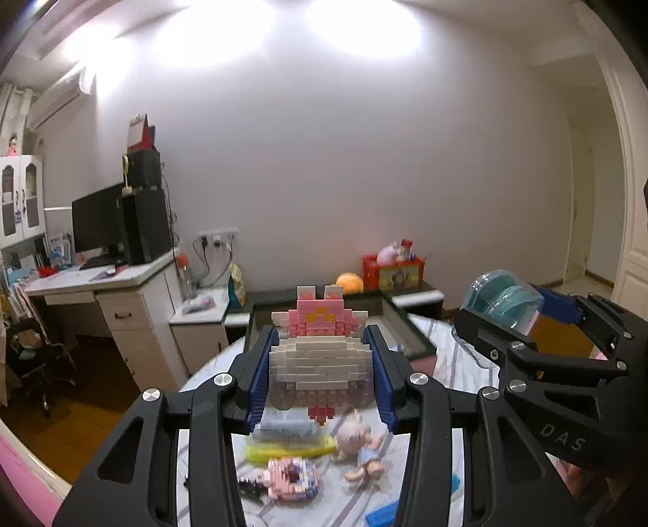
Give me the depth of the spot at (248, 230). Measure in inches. about 54.9 inches
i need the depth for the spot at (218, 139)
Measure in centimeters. about 121.2 centimeters
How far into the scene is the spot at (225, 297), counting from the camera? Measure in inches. about 52.0 inches
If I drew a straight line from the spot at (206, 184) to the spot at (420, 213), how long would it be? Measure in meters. about 1.331 meters
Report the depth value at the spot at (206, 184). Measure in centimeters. about 127.9 centimeters
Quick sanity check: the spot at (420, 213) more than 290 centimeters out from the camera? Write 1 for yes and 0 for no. 0
